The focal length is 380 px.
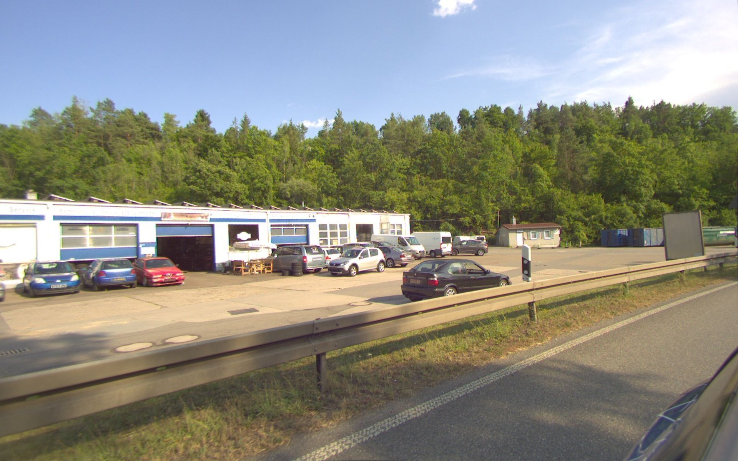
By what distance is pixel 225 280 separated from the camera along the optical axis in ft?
69.4

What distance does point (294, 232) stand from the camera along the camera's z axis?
31.3 metres

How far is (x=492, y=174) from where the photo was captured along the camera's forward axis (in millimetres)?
68377

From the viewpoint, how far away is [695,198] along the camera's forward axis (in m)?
65.5

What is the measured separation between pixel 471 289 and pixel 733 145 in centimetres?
8442

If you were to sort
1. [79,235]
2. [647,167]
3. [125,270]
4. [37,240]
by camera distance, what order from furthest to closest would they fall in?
1. [647,167]
2. [79,235]
3. [37,240]
4. [125,270]

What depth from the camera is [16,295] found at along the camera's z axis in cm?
1657

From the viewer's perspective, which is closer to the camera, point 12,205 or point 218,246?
point 12,205

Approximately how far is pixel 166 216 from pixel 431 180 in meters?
56.4

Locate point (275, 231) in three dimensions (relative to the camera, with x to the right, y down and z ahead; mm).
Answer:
(-6972, 373, 30100)

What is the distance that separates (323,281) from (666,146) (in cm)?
7869

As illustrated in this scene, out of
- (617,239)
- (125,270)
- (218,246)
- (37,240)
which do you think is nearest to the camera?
(125,270)

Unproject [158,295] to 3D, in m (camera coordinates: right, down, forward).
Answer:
(-8.40, 2.74, 15.61)

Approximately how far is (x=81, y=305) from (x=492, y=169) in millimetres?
64782

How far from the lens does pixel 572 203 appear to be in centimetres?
6508

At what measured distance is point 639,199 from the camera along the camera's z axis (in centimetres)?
6719

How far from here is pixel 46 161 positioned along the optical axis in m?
64.0

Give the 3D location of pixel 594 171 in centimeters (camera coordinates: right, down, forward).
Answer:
(4655, -1059, 7719)

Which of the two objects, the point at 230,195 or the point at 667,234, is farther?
the point at 230,195

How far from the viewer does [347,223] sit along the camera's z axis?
3527 centimetres

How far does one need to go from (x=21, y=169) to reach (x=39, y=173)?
1390 centimetres

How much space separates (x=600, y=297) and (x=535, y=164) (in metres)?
69.6

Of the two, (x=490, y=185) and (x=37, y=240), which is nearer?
(x=37, y=240)
